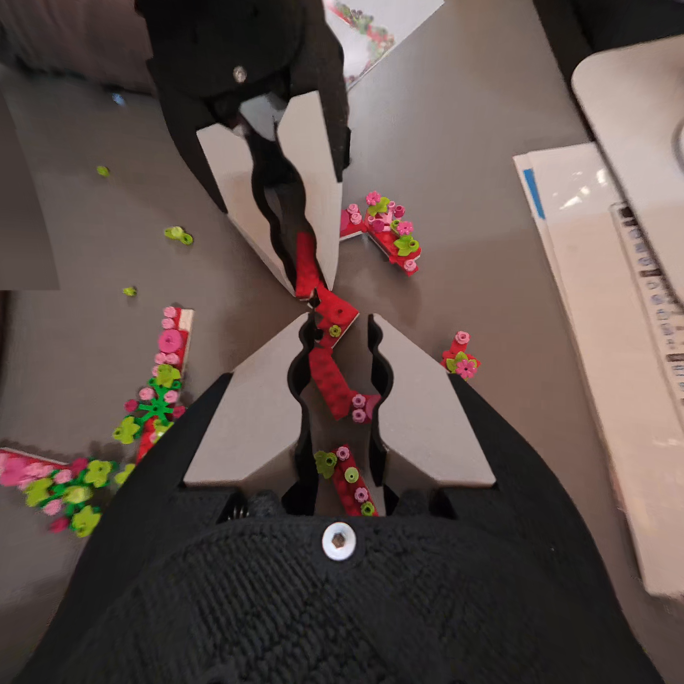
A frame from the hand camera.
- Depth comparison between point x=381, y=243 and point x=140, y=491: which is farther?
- Point x=381, y=243
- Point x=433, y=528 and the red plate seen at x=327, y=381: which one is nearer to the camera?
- Point x=433, y=528
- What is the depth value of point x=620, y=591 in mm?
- 152 mm
